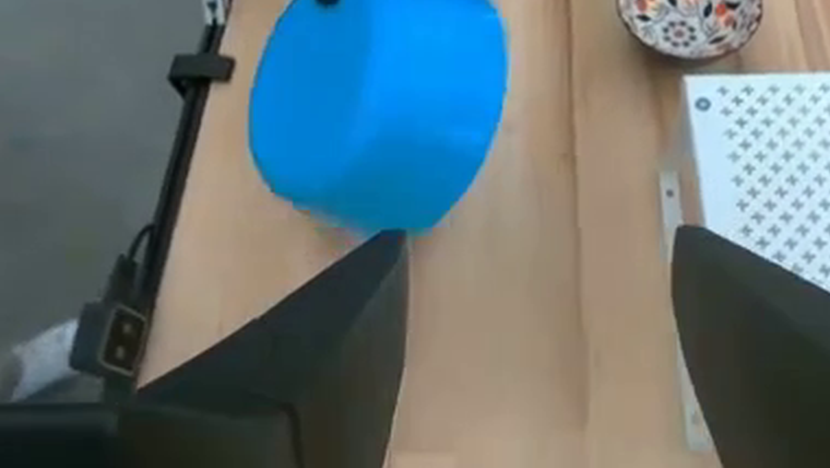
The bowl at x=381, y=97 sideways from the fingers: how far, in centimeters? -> Left 4.3 centimeters
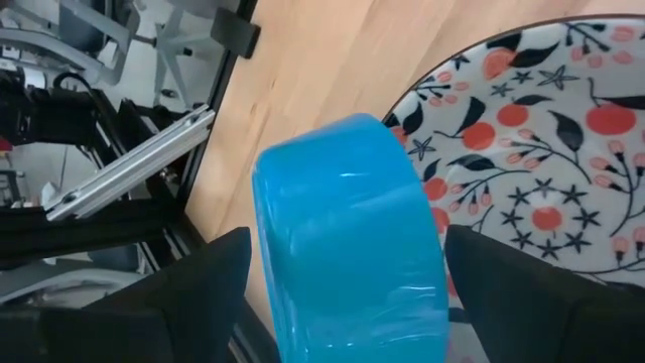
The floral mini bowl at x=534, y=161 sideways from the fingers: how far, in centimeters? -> Right 7.3 centimeters
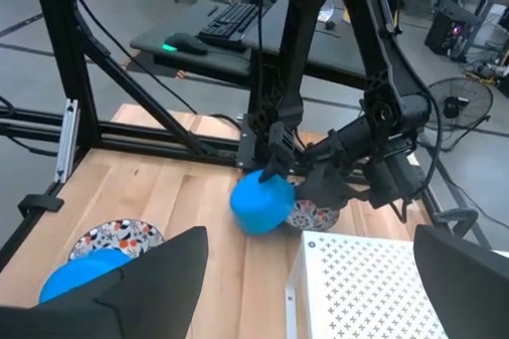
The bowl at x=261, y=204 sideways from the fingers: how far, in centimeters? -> Left 4.6 centimeters
